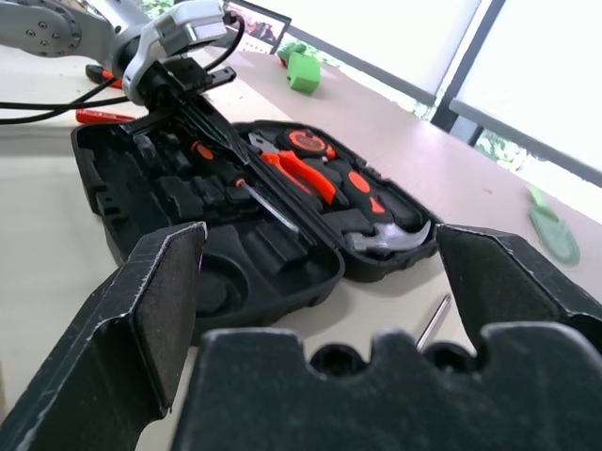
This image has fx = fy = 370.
please estimate depth for the orange-and-black-handled screwdriver at x=246, y=188
[inches] Roughly is fine. Answer: 13 in
What is the distance between the camera and the spot at x=277, y=148? [inches] Roughly is fine. Answer: 16 in
Estimate, in the real 3D scene, the distance from the spot at x=277, y=148 to the spot at x=230, y=147. [inches] Roughly is fine. Answer: 4 in
Can you tell me which is farther away, the spot at x=130, y=270 or the spot at x=357, y=184? Answer: the spot at x=357, y=184
From the camera, how far is the spot at x=385, y=203? [inches] Roughly is fine. Answer: 15 in
Camera distance of the spot at x=230, y=147? [inches] Roughly is fine. Answer: 13 in
Along the viewing direction, how far away is the spot at x=433, y=309? [inches] Roughly is fine. Answer: 12 in
The spot at x=569, y=73 — depth? [inches] Roughly is fine. Answer: 27 in
